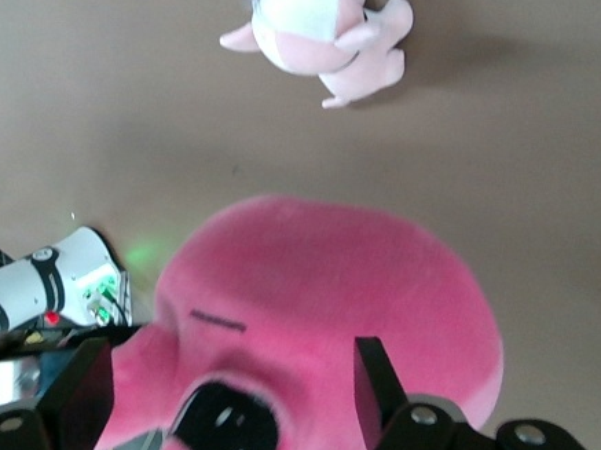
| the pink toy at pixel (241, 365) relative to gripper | 0.3 cm to the right; 0.2 cm down; 0.3 cm back. |
